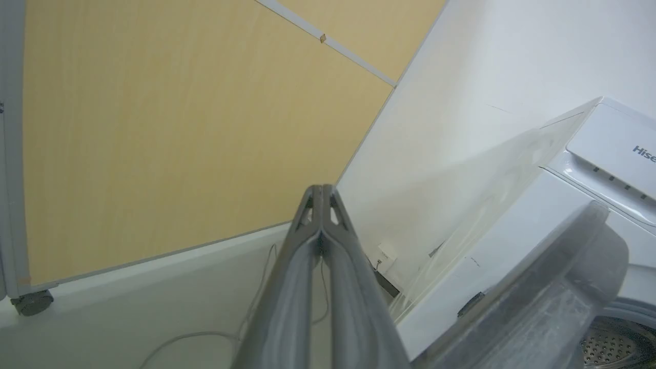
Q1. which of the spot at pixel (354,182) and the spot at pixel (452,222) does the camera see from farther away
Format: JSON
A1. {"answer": "spot at pixel (354,182)"}

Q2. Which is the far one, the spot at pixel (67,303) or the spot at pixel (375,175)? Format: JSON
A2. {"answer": "spot at pixel (375,175)"}

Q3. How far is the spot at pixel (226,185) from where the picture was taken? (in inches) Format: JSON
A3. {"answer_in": 27.4}

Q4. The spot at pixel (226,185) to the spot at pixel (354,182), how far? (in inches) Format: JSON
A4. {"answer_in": 25.6}

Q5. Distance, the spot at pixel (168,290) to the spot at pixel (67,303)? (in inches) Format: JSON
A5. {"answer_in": 8.5}

